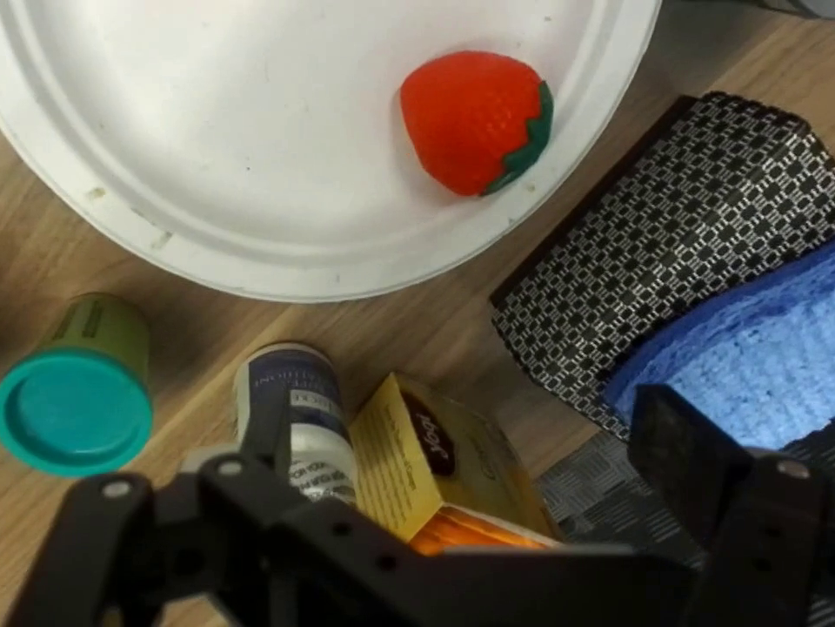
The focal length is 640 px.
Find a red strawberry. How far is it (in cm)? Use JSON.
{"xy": [470, 123], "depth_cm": 20.6}
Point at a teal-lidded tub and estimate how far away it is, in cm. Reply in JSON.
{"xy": [75, 414], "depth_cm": 21.6}
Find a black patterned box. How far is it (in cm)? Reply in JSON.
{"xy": [679, 226], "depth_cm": 20.7}
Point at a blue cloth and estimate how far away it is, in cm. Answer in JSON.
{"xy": [784, 340], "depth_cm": 20.1}
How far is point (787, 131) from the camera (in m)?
0.192
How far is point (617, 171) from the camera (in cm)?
24.9
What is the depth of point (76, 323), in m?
0.225
